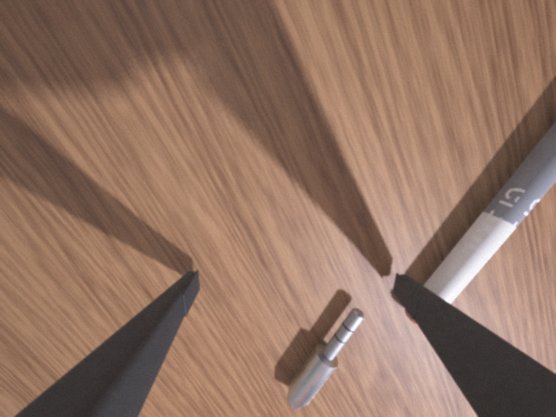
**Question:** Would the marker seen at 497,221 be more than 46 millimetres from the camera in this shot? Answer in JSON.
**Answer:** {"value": true}

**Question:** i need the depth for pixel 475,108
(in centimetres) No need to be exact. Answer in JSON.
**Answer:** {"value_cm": 9}

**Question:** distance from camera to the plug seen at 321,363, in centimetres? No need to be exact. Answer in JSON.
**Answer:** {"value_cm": 12}

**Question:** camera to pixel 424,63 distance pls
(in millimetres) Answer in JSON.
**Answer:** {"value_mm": 90}

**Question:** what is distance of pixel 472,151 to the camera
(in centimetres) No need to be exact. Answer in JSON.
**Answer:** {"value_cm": 10}

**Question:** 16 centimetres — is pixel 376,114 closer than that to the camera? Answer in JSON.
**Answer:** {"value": true}

